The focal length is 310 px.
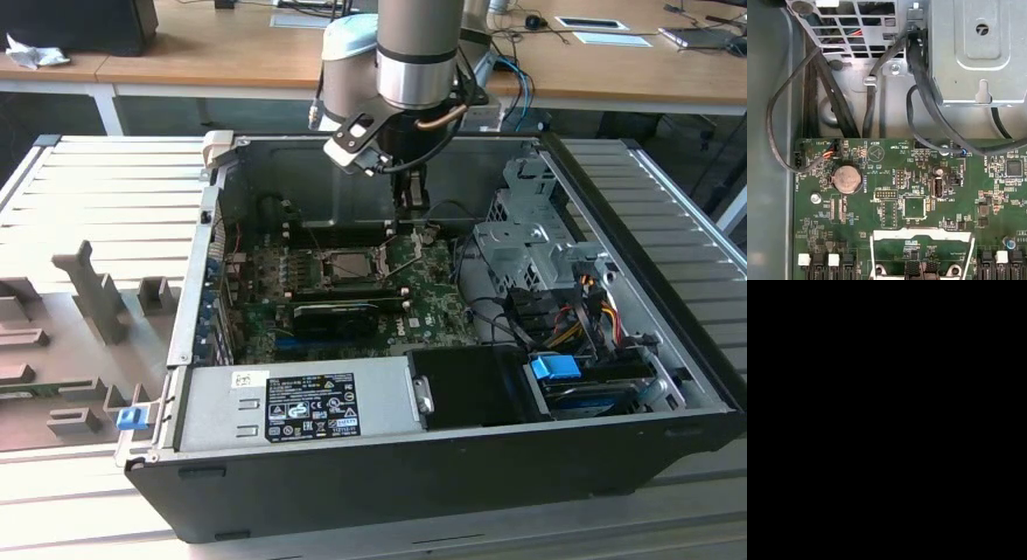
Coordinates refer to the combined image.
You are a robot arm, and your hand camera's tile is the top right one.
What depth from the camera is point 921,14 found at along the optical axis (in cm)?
16.6

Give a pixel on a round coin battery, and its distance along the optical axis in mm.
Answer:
[848, 178], 220 mm

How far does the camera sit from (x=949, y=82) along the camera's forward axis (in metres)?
0.15

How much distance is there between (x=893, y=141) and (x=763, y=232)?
4.12 inches

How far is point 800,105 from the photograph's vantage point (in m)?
0.24

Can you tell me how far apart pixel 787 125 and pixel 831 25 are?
78 mm

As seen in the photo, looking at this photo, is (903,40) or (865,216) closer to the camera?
(903,40)

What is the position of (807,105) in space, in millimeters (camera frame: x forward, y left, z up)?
(247, 63, 27)

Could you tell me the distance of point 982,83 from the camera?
146 millimetres

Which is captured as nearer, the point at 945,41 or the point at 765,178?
the point at 945,41

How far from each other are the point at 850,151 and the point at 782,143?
0.05m

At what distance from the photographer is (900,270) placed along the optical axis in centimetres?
21.4

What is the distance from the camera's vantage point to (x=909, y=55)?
0.549ft

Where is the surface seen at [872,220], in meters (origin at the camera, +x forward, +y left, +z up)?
(0.222, 0.011, -0.059)

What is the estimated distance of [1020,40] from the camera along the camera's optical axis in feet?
0.48

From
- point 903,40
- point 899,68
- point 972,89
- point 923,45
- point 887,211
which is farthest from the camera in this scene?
point 899,68

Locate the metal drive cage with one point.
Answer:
(981,35)

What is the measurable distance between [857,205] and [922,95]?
0.10 m

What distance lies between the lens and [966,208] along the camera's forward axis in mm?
219
